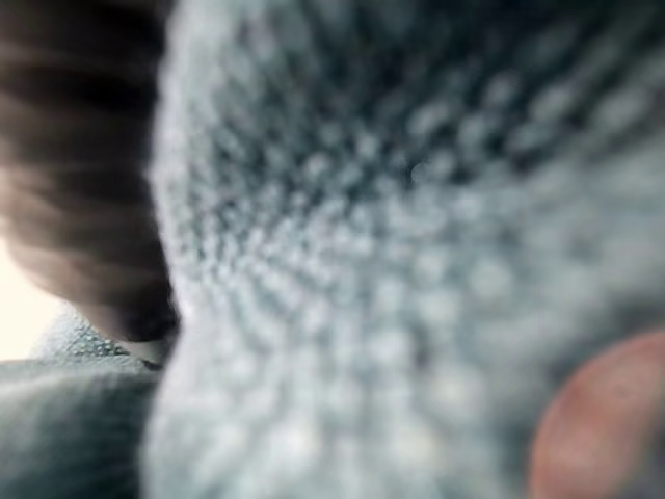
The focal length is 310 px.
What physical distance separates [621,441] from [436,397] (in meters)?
0.012

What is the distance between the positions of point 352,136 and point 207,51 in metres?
0.011

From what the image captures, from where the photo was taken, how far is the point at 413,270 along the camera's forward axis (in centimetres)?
2.2

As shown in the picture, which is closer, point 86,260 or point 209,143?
point 209,143

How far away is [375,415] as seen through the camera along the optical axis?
1.5 centimetres

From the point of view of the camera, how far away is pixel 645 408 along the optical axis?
0.017m

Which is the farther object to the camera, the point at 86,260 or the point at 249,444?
the point at 86,260

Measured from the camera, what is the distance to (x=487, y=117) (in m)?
0.019

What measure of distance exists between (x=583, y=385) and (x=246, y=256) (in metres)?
0.026

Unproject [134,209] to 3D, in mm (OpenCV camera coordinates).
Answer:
(-30, -8, 50)

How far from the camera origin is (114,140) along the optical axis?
4.1 cm

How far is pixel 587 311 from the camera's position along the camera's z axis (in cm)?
1.6

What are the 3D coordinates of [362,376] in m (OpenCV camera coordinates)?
(0.002, 0.007, 0.019)

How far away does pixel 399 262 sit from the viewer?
24 mm

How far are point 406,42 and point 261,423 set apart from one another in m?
0.038

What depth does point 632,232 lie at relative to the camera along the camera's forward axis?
0.017m

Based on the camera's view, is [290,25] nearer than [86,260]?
Yes

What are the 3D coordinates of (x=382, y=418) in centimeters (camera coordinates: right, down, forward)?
(0.3, 0.7, 1.5)

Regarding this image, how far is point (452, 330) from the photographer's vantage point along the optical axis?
1.7cm
